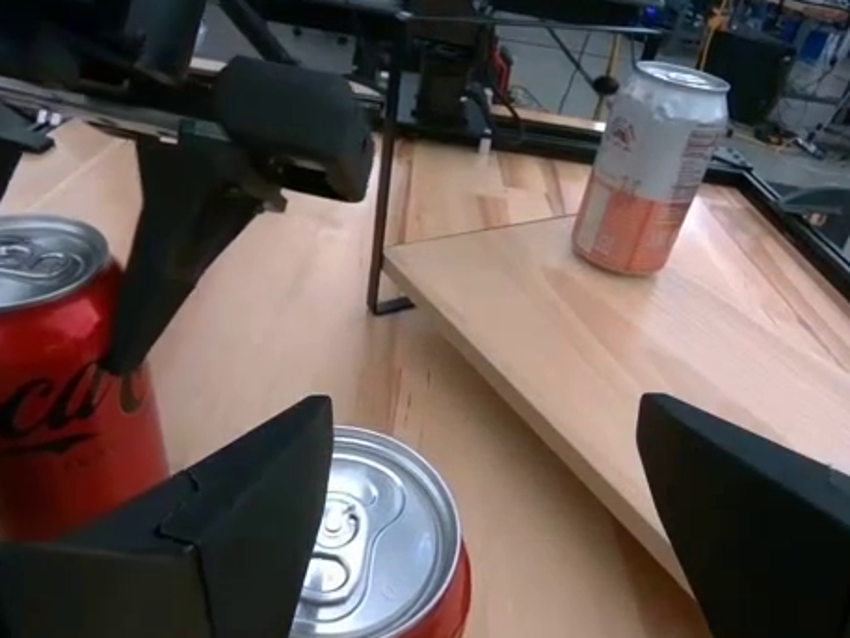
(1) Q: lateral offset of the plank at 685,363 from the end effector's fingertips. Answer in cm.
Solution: Close to 12.3 centimetres right.
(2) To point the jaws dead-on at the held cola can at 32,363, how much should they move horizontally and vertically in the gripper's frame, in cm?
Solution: It's 13.4 centimetres left and 2.3 centimetres down in the gripper's frame.
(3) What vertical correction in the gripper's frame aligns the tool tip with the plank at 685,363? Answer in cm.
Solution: The TCP, moving up or down in the tool frame to center on the plank at 685,363, needs to go 8.6 centimetres down.
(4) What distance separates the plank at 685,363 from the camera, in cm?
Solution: About 32.9 centimetres from the camera.
